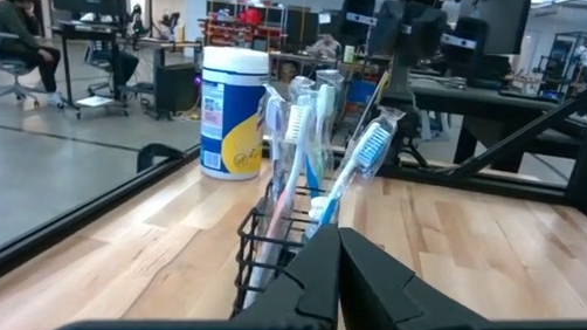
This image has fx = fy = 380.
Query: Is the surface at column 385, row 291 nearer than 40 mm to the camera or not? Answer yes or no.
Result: no
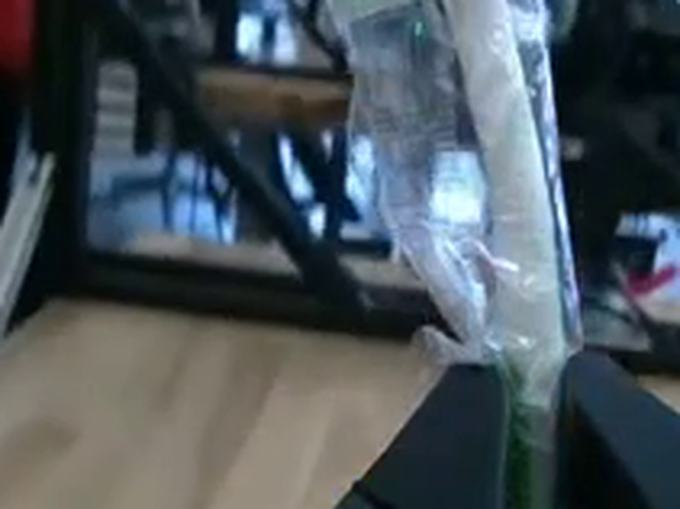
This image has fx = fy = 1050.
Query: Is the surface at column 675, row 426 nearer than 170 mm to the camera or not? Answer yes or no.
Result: yes
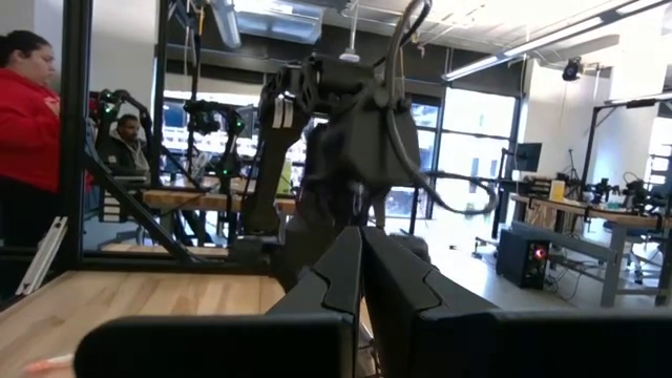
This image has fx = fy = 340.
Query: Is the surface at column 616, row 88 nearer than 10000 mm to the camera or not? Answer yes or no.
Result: yes
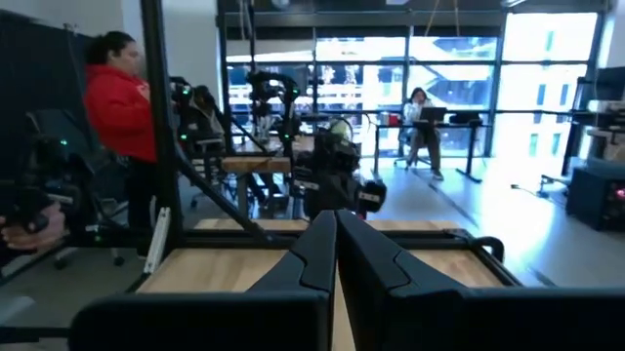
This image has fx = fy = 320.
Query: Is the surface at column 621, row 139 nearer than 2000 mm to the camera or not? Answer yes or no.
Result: no
